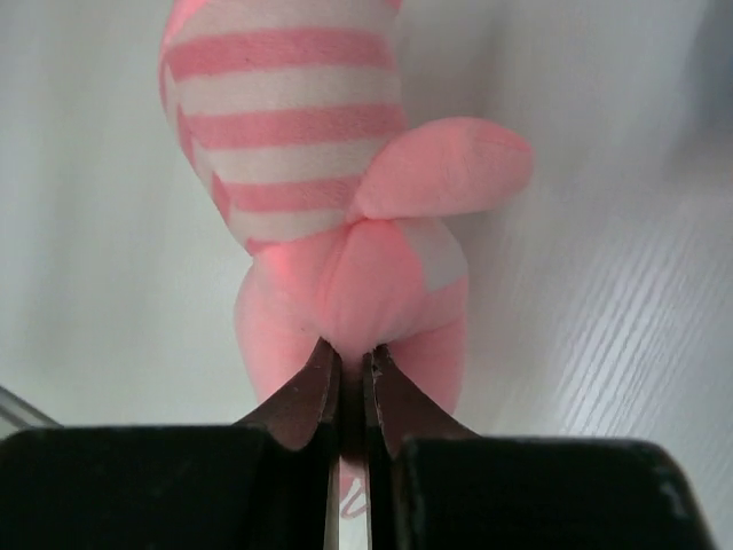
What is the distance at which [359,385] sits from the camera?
0.318 feet

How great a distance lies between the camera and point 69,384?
342 mm

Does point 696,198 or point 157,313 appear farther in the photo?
point 157,313

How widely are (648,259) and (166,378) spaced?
295 mm

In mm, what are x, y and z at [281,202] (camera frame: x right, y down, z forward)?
(-25, -23, 132)

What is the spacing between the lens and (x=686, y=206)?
0.192 m

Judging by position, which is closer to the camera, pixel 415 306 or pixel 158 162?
pixel 415 306

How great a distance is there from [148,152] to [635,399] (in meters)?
0.314

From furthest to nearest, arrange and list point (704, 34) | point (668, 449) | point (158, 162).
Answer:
point (158, 162)
point (668, 449)
point (704, 34)

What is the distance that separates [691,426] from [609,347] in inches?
1.91

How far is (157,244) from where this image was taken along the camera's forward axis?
29.7 cm

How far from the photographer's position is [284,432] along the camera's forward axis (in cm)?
7.0

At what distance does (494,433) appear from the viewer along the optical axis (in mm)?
232

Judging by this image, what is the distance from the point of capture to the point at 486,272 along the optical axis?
0.224 metres

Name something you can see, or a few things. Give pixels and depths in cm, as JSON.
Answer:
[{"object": "pink-and-white striped plush animal", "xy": [304, 172], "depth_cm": 13.0}]

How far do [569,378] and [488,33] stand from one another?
0.170 meters

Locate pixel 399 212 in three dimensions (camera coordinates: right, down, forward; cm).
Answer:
(1.0, -1.9, 13.1)

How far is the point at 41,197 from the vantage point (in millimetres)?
332
